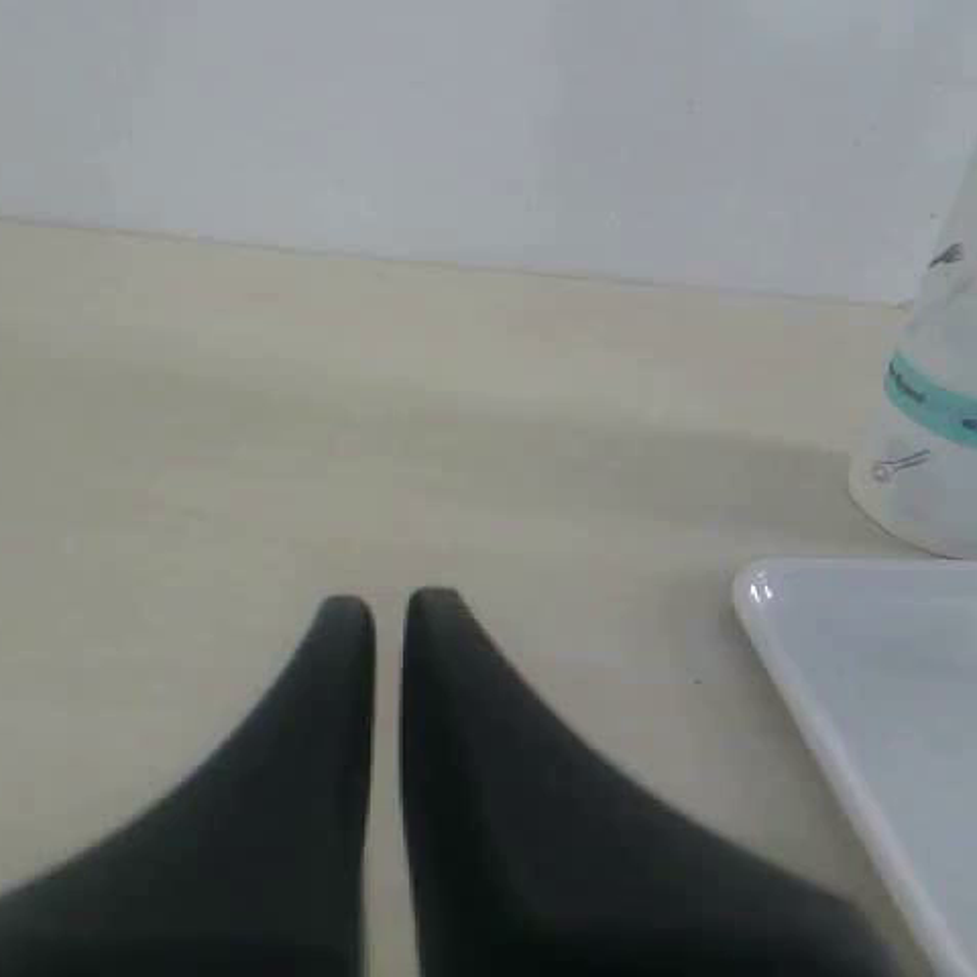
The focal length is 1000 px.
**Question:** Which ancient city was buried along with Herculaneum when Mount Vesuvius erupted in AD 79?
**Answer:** The city of Pompeii was buried in that eruption.

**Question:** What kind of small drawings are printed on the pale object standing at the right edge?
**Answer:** Small utensil drawings, including a fork

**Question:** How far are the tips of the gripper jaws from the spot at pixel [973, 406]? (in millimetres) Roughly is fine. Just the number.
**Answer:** 378

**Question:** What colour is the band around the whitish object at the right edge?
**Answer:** The band is teal.

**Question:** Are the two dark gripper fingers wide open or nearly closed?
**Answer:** Nearly closed

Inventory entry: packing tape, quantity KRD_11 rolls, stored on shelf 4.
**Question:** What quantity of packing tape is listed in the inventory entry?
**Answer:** The listed quantity is KRD_11 rolls.

